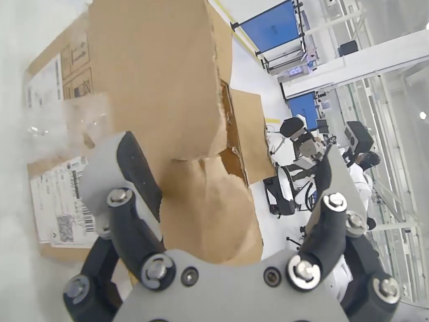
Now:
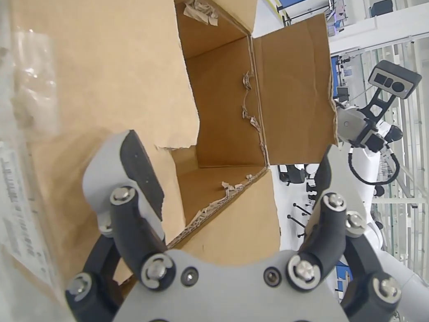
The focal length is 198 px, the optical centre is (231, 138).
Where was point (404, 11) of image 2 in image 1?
[368, 50]
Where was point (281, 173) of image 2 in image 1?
[270, 206]
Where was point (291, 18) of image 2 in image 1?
[269, 61]
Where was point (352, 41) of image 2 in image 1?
[325, 78]
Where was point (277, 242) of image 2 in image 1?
[261, 250]
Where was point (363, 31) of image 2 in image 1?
[334, 70]
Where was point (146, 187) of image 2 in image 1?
on the gripper
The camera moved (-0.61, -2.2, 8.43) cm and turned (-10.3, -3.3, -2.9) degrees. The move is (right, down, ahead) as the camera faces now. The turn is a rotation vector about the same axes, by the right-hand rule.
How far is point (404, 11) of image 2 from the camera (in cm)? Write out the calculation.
In image 1: (368, 50)
Lens distortion: too large to triangulate
Depth by eye ≈ 394.0 cm
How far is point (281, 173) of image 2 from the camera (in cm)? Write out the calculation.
In image 1: (270, 206)
Lens distortion: small
Without the rotation = (270, 206) rotated by (10.3, 3.3, 2.9) degrees = (277, 171)
Parallax in x = 277 - 281 = -4 px, too small to triangulate
Depth by eye ≈ 290.0 cm
